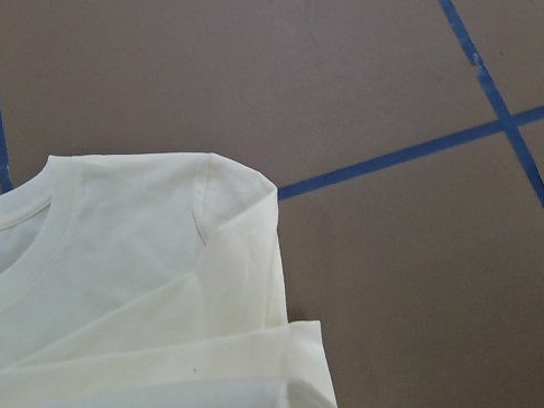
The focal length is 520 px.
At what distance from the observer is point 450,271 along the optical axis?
378mm

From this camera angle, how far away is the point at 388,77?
0.422m

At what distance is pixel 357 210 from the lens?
39.3 cm

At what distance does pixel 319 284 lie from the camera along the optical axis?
0.380 meters

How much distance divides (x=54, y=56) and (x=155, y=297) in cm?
23.7

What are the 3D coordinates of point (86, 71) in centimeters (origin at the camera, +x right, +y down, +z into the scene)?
(-16.1, -11.6, 43.9)

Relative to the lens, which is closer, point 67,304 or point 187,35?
point 67,304

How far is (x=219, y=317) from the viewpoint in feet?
1.186

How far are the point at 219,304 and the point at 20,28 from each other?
1.033 ft

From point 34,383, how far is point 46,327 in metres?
0.039

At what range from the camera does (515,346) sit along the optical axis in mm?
362

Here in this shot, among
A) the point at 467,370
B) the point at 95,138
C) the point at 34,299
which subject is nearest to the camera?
the point at 467,370

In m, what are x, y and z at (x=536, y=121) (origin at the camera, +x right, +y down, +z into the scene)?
(0.201, -0.063, 0.405)

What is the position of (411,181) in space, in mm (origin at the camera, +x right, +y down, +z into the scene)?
(104, -18, 397)

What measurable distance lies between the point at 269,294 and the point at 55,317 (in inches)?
6.31

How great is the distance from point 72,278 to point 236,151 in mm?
158

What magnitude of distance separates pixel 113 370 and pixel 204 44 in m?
0.271

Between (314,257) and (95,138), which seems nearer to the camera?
(314,257)

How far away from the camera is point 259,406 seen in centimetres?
21.1

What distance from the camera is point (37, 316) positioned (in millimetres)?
379

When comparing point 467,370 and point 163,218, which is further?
point 163,218

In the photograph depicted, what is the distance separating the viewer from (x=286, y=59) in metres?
0.432

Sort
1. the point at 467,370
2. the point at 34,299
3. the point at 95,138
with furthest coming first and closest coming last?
the point at 95,138, the point at 34,299, the point at 467,370
